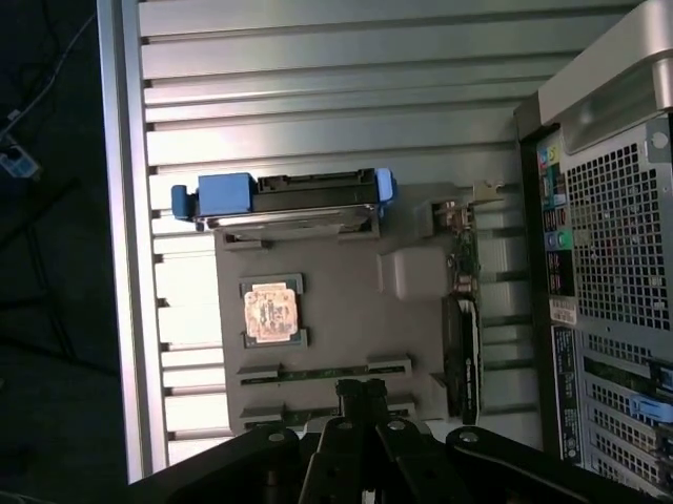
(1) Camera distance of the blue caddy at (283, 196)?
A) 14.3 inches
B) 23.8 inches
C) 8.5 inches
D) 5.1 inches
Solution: C
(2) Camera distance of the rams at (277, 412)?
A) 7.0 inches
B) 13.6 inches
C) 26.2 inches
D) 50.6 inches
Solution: B
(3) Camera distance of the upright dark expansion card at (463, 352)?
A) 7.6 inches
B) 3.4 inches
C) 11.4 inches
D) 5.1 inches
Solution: C
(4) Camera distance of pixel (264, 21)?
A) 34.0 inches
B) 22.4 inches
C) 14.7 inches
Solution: C
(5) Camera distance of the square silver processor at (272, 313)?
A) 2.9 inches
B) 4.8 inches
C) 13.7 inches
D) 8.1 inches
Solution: C
